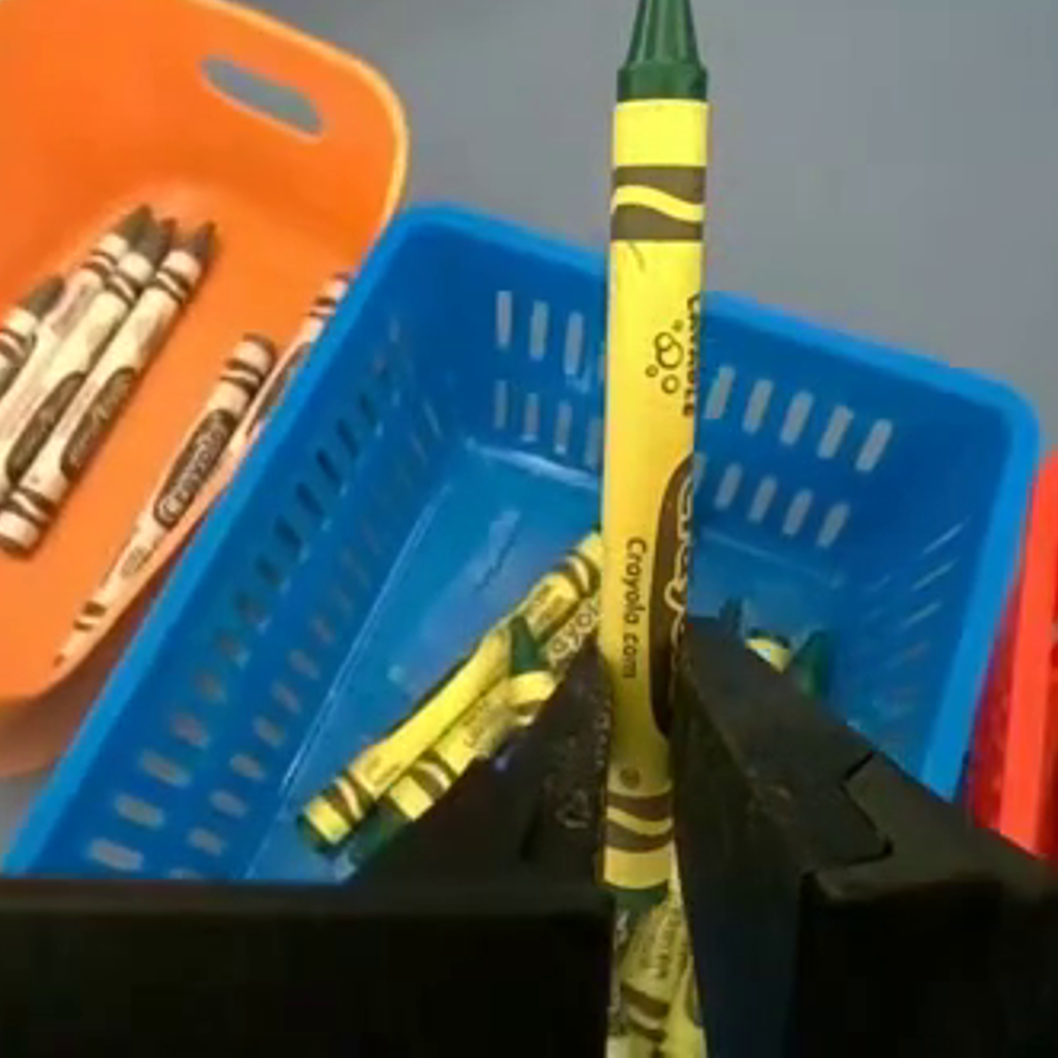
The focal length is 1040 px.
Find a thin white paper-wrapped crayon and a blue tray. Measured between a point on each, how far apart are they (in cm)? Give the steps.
Thin white paper-wrapped crayon: pixel (59, 465), depth ≈ 21.9 cm
Blue tray: pixel (407, 500), depth ≈ 21.1 cm
Offset across the image ≈ 7.5 cm
Depth offset = 21.9 - 21.1 = 0.8 cm
Distance = √(offset across the image² + depth offset²) = √(7.5² + 0.8²) = 7.5 cm
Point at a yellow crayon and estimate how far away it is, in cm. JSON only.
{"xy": [663, 81], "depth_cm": 8.7}
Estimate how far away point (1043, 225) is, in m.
0.24
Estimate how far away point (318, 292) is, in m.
0.24
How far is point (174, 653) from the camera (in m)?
0.15
